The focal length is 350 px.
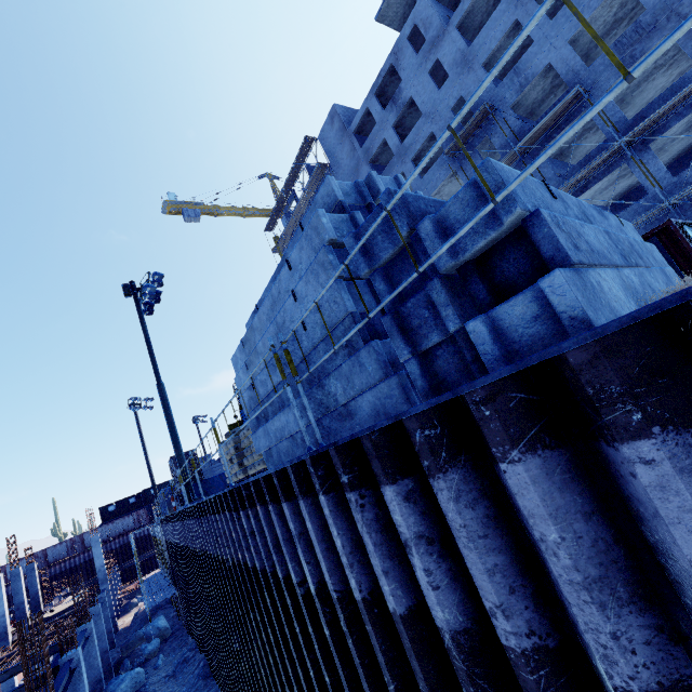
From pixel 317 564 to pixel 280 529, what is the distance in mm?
705

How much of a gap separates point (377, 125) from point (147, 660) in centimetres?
4272

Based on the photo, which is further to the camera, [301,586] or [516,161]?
[516,161]

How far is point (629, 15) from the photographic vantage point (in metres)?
20.8

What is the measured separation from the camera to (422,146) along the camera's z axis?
1161 inches

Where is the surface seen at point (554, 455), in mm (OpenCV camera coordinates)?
(885, 467, 1472)

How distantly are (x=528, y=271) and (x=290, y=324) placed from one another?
3.00 m

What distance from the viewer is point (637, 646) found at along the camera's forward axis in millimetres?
1312

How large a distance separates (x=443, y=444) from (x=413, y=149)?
3354 cm

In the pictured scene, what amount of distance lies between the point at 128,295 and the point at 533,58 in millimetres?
27802

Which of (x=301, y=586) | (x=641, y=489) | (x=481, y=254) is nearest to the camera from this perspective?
(x=641, y=489)

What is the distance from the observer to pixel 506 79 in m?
23.1

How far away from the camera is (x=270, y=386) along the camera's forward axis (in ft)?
17.5

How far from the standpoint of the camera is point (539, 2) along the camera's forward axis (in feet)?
72.7

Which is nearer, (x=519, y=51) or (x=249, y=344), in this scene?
(x=249, y=344)

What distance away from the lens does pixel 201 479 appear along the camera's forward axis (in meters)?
18.5

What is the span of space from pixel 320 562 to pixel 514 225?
11.0 ft

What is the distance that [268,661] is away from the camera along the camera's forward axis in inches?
234

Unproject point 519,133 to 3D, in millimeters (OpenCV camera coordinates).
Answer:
(11583, -14181, 23094)

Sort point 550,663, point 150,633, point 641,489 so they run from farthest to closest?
point 150,633 → point 550,663 → point 641,489

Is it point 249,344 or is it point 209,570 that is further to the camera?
point 209,570

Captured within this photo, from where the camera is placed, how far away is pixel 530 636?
1.68 metres

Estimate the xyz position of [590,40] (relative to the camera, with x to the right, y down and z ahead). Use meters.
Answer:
(15.16, -18.91, 21.42)
